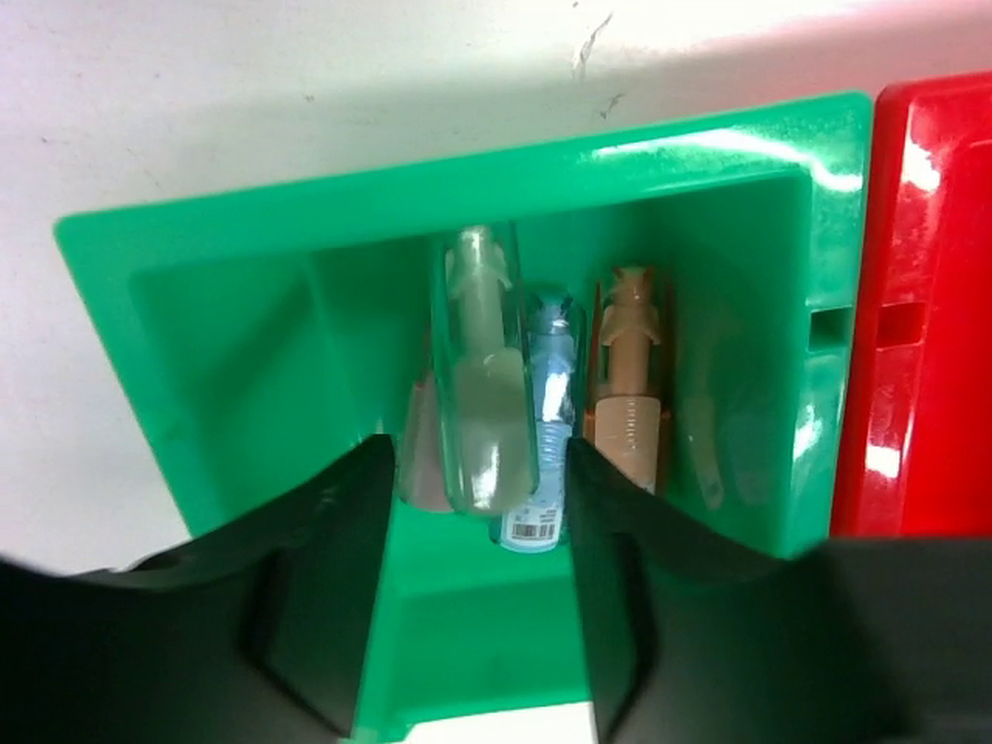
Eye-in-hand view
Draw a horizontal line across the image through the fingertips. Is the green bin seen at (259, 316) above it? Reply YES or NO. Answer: YES
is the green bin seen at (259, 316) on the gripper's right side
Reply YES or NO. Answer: NO
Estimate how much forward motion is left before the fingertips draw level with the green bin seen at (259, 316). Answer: 13 millimeters
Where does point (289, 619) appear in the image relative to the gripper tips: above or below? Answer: below
